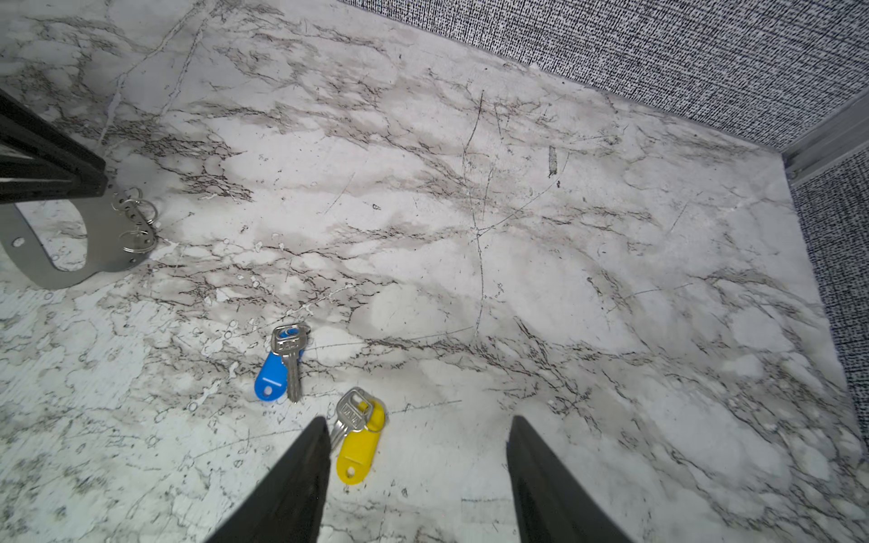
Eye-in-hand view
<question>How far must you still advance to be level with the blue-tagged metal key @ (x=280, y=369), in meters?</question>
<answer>0.102</answer>
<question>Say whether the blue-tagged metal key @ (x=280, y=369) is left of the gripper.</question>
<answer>Yes</answer>
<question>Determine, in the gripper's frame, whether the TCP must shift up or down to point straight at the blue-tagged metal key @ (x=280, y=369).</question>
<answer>down</answer>
